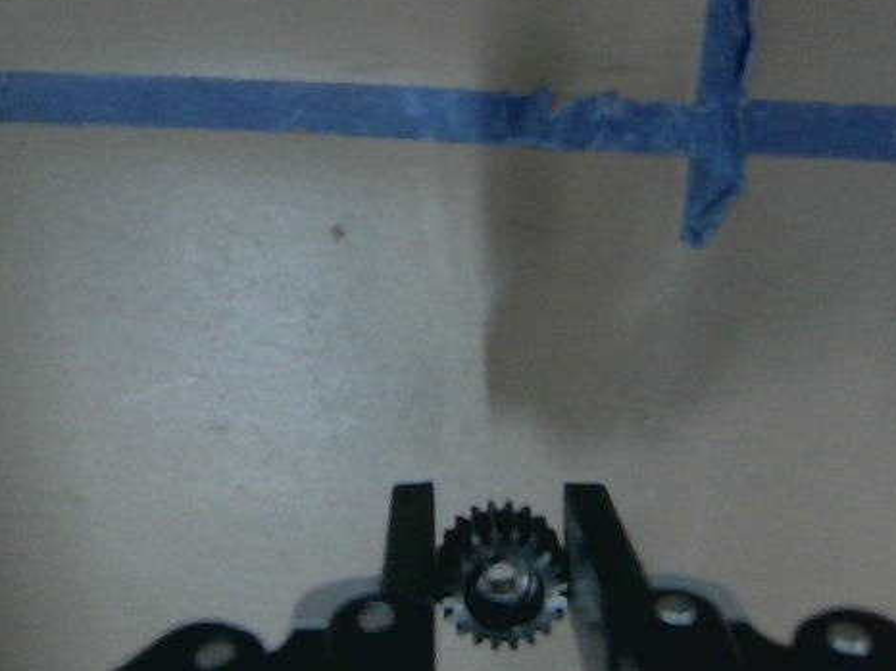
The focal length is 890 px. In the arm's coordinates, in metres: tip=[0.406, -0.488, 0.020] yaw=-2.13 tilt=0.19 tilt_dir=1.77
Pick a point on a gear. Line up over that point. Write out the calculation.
Gear: pixel (498, 558)
Where the gripper would land: (500, 545)
Offset right in the picture ≈ 0.000 m
Offset up in the picture ≈ 0.004 m
Picture right, in the arm's axes = (cos(yaw), sin(yaw)) = (cos(-2.13), sin(-2.13)) = (-0.531, -0.848)
Picture up, in the arm's axes = (-sin(yaw), cos(yaw)) = (0.848, -0.531)
Move = offset right × picture right + offset up × picture up = 0.000 × (-0.531, -0.848) + 0.004 × (0.848, -0.531) = (0.003, -0.002) m
Goal = tip + move = (0.406, -0.488) + (0.003, -0.002) = (0.409, -0.490) m
Length of the move = √(0.003² + (-0.002)²) = 0.004 m
Lined up before moving (within 0.02 m)? 0.004 < 0.02, so yes
